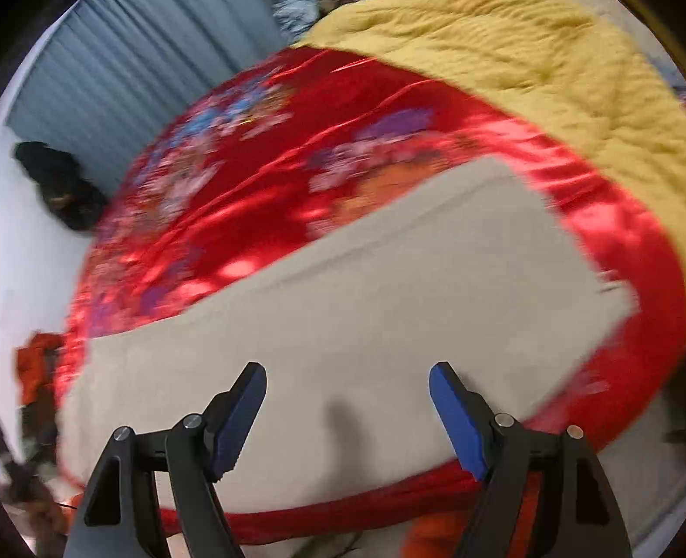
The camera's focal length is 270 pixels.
1. please estimate depth for the point at x=254, y=508
Give it in millimetres. A rough figure will do. Return JSON.
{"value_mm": 123}
2. Range to the point at x=535, y=362? Give it in millimetres. A rough figure will do. Return JSON.
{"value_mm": 102}
3. What's the z-distance of the point at x=278, y=293 from the camera? Give it in millimetres. A rough figure will do. Return JSON.
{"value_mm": 209}
4. Now determine: the point at x=397, y=160 or the point at x=499, y=243, which is farther from the camera? Return JSON.
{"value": "point at x=397, y=160"}
5. Camera distance of the point at x=407, y=94? Give it in millimetres. A rough figure will do. Return JSON.
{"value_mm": 270}
